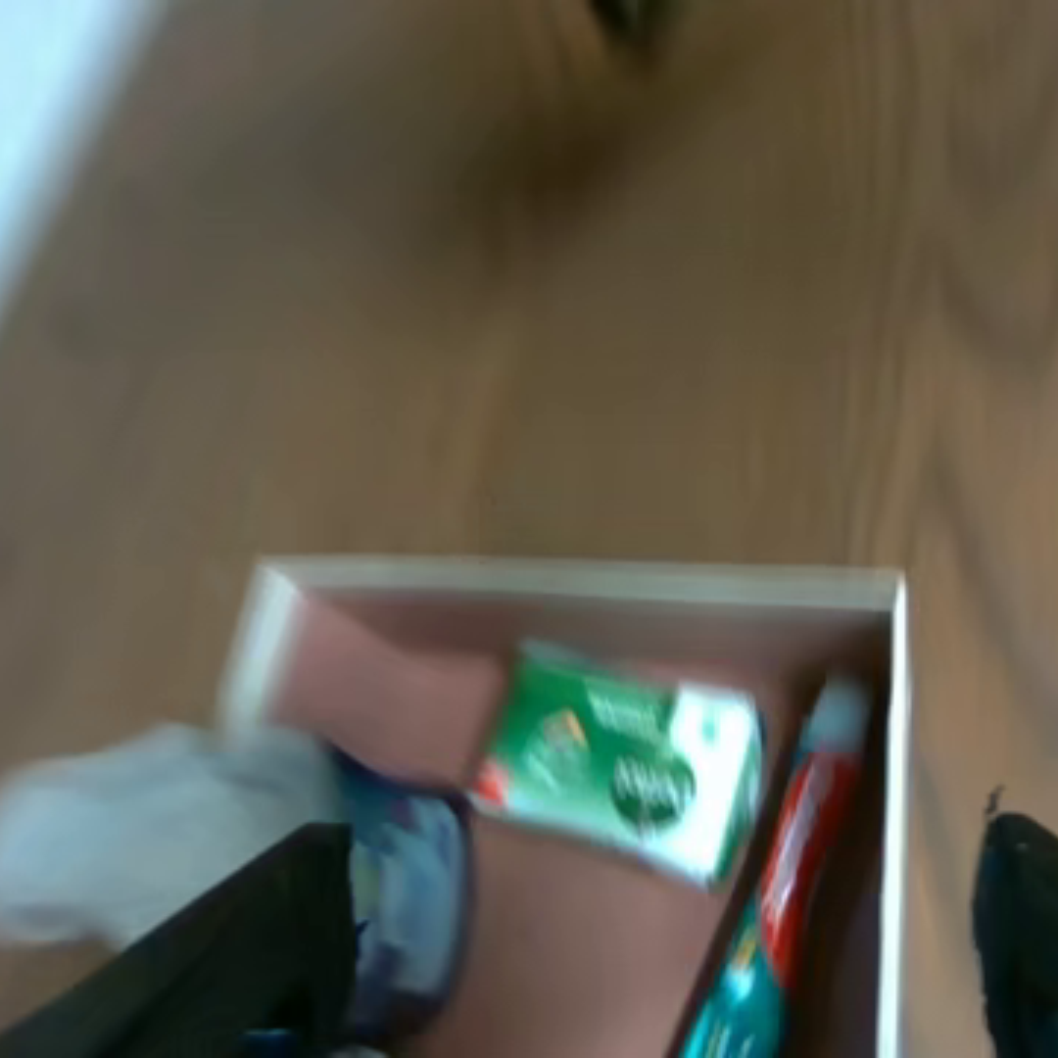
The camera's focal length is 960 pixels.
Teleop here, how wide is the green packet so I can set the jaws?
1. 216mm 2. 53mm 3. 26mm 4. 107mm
2
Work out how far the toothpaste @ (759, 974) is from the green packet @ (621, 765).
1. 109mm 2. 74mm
2
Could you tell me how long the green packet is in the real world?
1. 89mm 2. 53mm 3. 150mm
1
